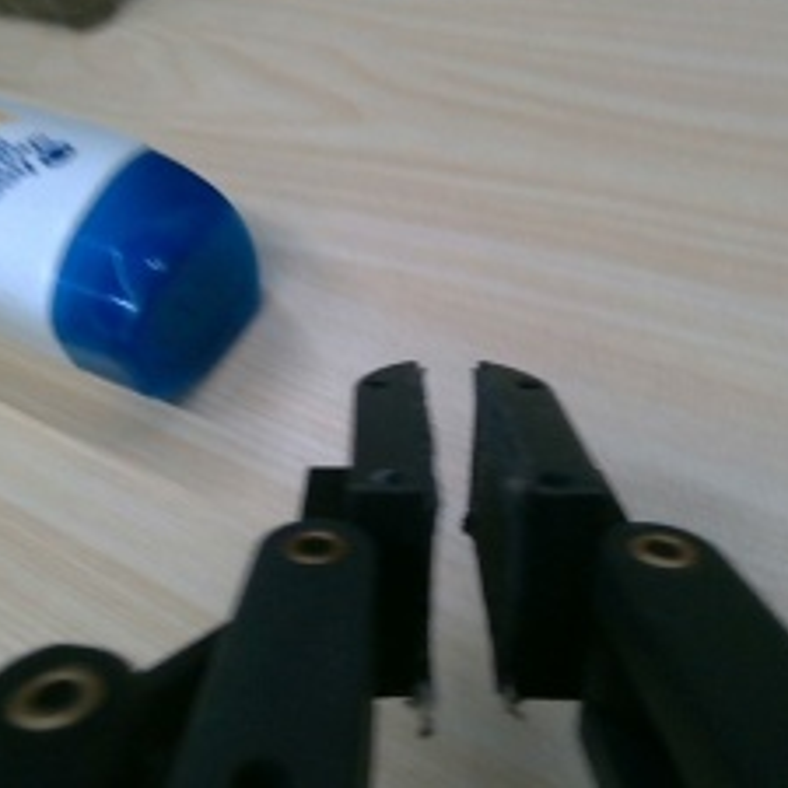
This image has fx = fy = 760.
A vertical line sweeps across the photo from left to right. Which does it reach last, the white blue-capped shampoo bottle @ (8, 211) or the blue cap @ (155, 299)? the blue cap
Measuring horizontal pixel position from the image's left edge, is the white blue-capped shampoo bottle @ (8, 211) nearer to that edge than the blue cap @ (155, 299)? yes
